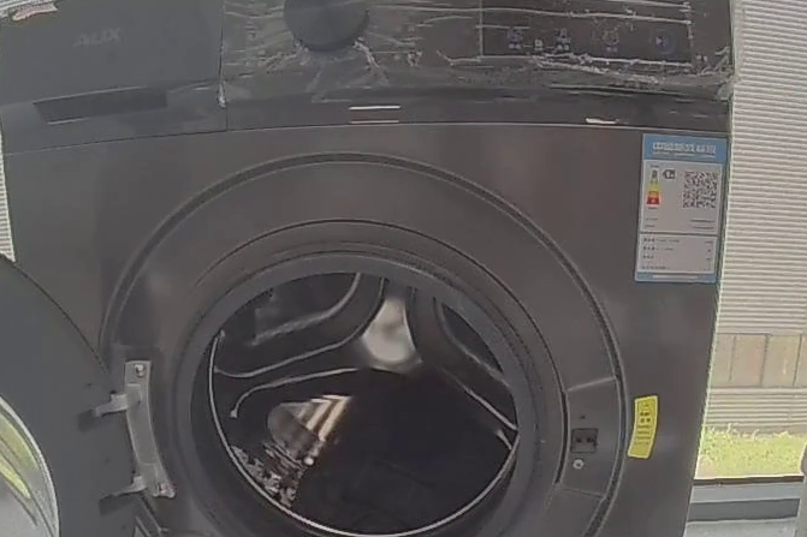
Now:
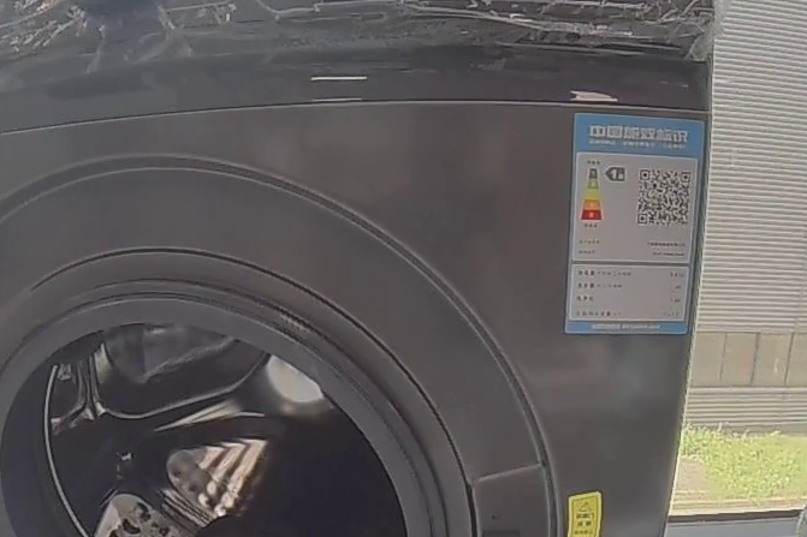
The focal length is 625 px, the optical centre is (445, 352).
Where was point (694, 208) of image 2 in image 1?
[720, 202]
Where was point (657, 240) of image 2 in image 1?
[696, 218]
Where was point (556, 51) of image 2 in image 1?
[632, 91]
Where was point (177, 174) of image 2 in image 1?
[370, 167]
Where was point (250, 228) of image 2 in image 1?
[421, 206]
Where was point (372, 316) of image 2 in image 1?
[503, 269]
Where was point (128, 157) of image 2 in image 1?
[333, 153]
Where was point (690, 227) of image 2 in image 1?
[718, 216]
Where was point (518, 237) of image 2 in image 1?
[605, 215]
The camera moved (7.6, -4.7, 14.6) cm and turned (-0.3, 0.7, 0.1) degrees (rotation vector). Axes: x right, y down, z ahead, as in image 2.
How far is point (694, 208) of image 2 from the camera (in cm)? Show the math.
Match in image 1: (720, 202)
Lens distortion: too large to triangulate
Estimated depth ~ 29.8 cm
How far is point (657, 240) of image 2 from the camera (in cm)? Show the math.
Match in image 1: (696, 218)
Lens distortion: too large to triangulate
Estimated depth ~ 30.3 cm
